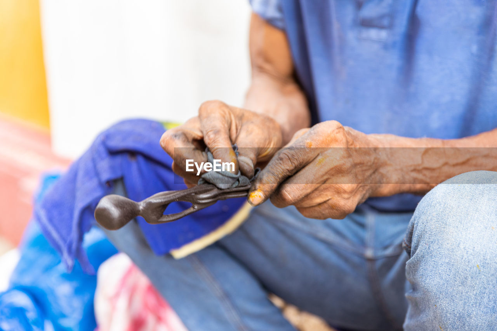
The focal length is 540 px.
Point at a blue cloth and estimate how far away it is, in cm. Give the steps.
Location: (140, 182)
Endpoints: (35, 204), (243, 198)
Apparent size = √((243 − 35)² + (204 − 198)²) = 208 px
True size ≈ 29.0 cm
Distance = focal length × true size / apparent size = 540 × 29.0 / 208 = 75.3 cm
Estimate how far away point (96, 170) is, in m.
0.751
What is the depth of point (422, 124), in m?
0.795
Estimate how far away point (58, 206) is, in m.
0.783
